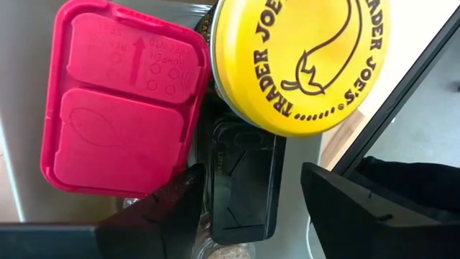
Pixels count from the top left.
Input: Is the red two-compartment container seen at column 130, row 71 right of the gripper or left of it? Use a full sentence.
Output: To bring the tool in line with the red two-compartment container, nudge it left.
